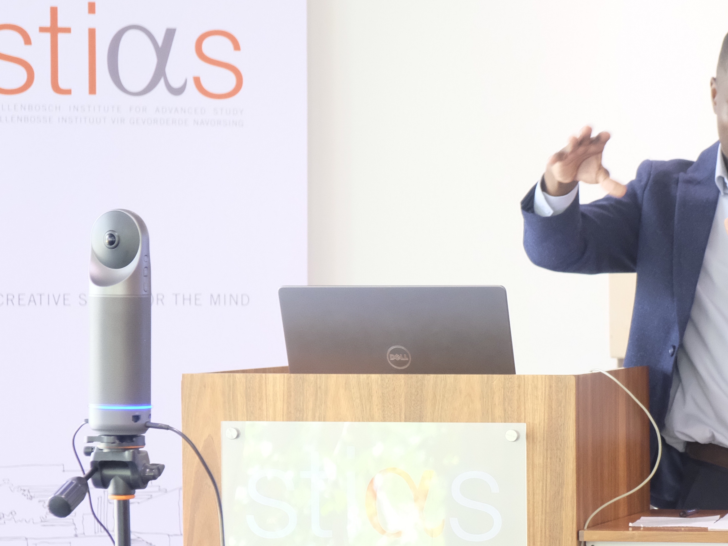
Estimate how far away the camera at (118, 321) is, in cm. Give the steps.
Endpoints: (120, 209), (118, 435)
Physical size ~ 26.9 cm
Size in pixels = sqrt((120 - 118)**2 + (435 - 209)**2) = 226 px
Focal length ~ 2150 px
Distance = focal length * physical size / size in pixels = 2150 * 26.9 / 226 = 255.9 cm
